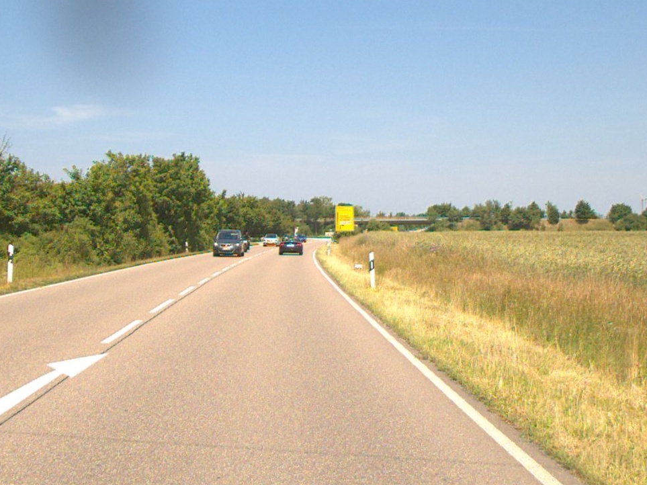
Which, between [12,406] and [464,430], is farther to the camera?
[12,406]

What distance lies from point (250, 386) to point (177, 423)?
7.04 ft

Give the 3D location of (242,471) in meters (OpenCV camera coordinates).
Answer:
(-0.53, 1.41, 7.01)

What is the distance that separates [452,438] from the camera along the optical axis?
8.29 meters

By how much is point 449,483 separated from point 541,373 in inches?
213

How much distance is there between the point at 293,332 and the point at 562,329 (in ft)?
13.5

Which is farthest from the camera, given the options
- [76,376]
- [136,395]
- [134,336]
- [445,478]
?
[134,336]

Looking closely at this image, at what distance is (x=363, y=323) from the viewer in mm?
18933

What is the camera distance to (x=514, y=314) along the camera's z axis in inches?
769

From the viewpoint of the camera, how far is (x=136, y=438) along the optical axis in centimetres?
799

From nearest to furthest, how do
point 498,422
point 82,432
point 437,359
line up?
point 82,432 → point 498,422 → point 437,359

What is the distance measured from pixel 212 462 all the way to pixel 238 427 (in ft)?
4.26

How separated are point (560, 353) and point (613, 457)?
7901 millimetres

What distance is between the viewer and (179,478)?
267 inches

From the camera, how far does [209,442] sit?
26.2ft

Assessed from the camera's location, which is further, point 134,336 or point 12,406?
point 134,336

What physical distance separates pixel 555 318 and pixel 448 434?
9548 millimetres

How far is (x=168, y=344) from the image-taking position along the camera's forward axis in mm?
14741

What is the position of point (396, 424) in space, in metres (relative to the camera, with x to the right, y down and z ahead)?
(0.60, 1.42, 8.92)

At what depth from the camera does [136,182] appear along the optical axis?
2498 inches

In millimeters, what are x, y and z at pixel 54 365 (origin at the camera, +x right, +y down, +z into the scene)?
(-3036, 1329, 12191)

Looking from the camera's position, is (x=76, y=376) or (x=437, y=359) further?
(x=437, y=359)

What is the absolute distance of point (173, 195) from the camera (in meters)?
78.7
